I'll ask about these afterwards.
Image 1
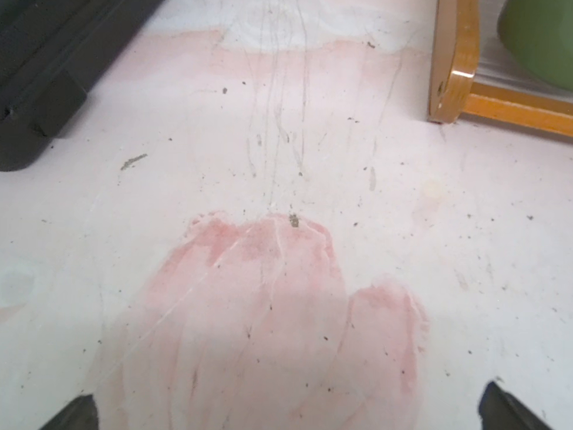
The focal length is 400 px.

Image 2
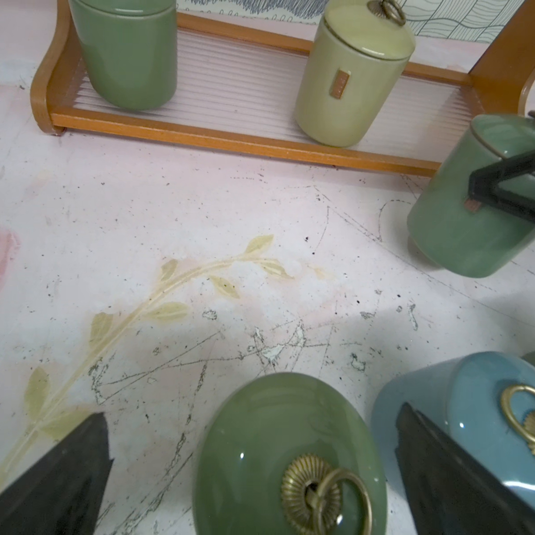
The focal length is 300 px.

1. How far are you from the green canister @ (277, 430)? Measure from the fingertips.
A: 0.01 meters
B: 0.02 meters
B
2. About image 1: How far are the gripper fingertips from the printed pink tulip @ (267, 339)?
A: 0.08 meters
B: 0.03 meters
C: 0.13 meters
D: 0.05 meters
D
